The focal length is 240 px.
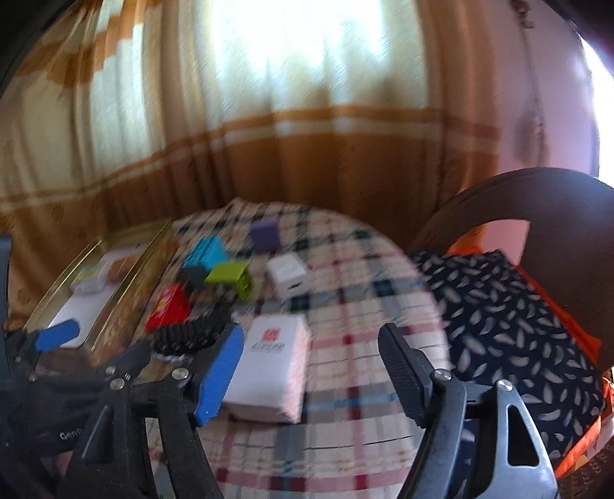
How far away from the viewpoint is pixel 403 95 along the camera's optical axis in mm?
373

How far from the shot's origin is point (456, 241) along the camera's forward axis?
16.41 inches

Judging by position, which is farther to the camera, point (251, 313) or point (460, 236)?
point (460, 236)

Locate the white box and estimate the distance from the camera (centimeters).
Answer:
(269,365), 14.0 centimeters

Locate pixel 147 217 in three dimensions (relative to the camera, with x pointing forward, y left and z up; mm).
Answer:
(868, 735, 215)

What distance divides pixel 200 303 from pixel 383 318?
0.19m

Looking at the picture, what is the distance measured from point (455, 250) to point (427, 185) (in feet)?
0.48

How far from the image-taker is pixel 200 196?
698mm

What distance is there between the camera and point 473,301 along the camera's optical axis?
265 millimetres

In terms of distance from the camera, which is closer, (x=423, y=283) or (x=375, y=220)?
(x=423, y=283)

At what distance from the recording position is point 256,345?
156 mm

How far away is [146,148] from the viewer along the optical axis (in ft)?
2.19

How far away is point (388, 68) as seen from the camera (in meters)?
0.38

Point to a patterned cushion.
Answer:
[510,307]

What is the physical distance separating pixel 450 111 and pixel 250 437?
528 mm

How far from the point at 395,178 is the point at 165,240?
48.8cm

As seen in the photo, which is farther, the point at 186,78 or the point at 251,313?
the point at 186,78

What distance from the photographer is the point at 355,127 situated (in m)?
0.43

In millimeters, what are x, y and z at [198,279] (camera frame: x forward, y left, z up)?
(248, 127, -17)
